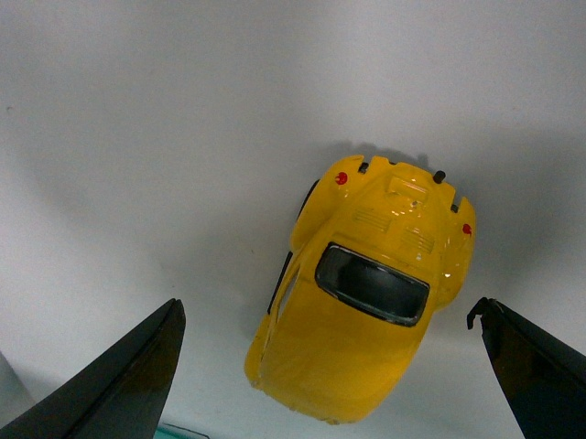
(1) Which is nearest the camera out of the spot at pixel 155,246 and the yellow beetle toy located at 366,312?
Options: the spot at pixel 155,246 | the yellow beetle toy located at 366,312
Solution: the yellow beetle toy located at 366,312
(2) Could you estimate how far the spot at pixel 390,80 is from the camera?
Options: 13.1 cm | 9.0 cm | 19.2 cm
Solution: 9.0 cm
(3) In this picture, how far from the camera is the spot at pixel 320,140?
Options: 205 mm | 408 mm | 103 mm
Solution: 103 mm
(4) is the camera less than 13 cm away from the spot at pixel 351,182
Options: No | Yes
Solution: Yes
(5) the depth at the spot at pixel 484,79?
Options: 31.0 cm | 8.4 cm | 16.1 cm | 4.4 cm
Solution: 8.4 cm
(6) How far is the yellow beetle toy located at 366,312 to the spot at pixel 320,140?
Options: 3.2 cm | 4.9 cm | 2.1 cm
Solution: 4.9 cm
